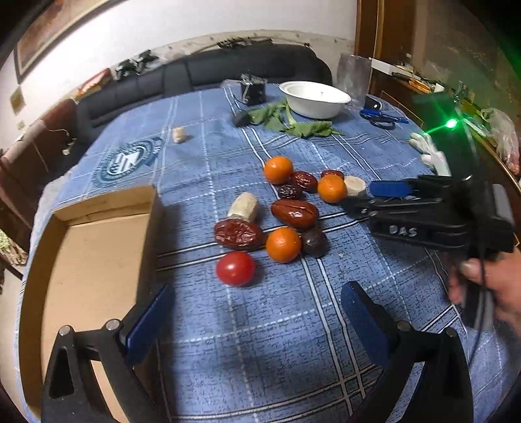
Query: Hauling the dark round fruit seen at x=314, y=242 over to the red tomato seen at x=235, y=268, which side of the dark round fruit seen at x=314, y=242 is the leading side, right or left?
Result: left
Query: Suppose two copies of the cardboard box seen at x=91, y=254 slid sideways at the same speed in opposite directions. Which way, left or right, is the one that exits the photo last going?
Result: right
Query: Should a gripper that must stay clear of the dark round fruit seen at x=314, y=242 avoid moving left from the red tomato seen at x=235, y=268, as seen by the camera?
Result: no
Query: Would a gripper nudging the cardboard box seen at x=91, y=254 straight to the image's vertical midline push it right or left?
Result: right
